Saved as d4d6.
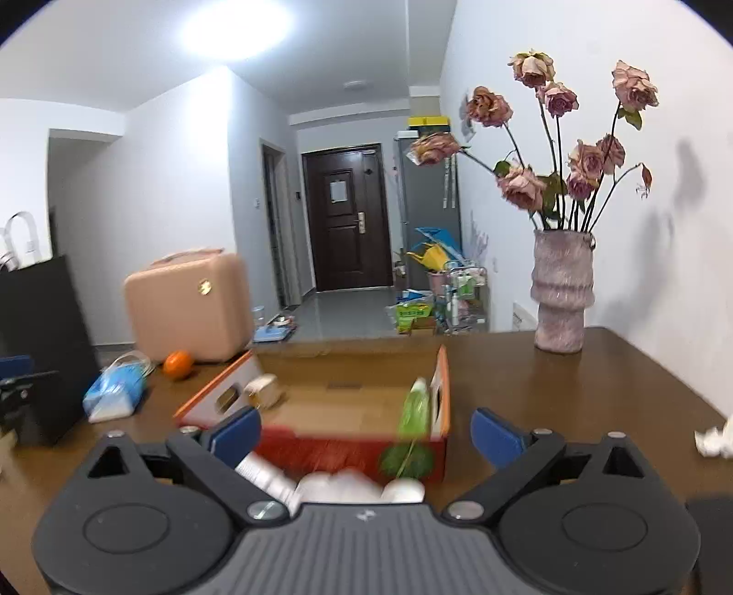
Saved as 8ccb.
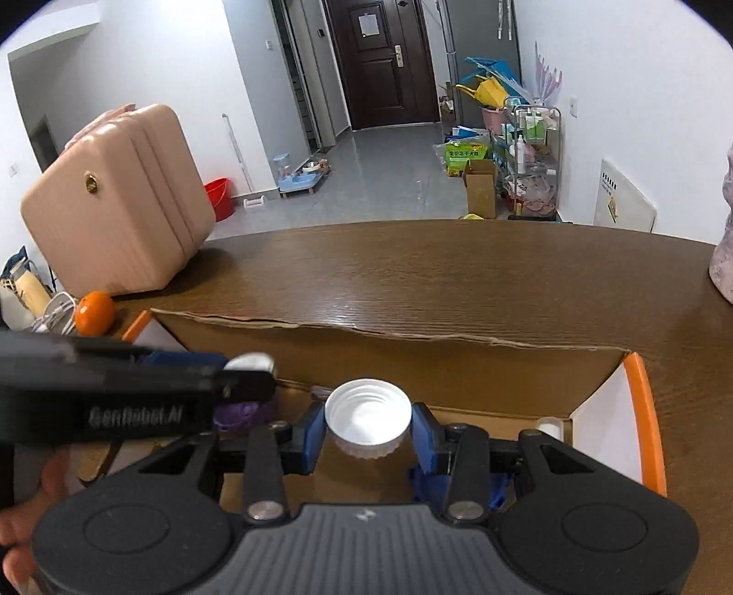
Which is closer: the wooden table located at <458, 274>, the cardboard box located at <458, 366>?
The cardboard box is in front.
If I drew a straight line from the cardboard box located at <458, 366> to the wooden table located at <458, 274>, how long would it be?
They're about 0.154 m apart.
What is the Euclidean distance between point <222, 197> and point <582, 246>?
Looks like 2.773 m.
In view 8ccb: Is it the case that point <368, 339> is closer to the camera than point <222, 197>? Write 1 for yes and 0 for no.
1
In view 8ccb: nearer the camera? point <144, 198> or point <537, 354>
Point <537, 354> is in front.
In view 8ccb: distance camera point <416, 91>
It's roughly 3.484 m from the lens.
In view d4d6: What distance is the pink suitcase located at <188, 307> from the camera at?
I'd estimate 0.670 m.
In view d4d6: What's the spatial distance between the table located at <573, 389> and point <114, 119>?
My estimate is 4.207 m.
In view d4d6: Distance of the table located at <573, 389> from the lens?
About 0.473 m.
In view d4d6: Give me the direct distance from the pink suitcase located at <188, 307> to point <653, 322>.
That's roughly 0.990 m.
